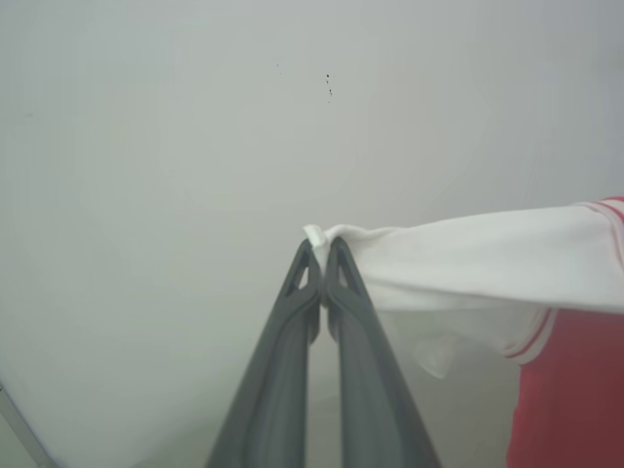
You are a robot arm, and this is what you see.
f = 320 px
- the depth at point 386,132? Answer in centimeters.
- 58.0 centimeters
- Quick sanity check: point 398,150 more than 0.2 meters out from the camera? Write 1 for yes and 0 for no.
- 1
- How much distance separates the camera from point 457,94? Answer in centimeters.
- 57.5 centimeters
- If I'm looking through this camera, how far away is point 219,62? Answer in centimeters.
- 52.1 centimeters
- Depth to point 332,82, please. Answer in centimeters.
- 54.8 centimeters
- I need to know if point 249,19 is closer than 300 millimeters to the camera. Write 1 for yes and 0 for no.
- 0
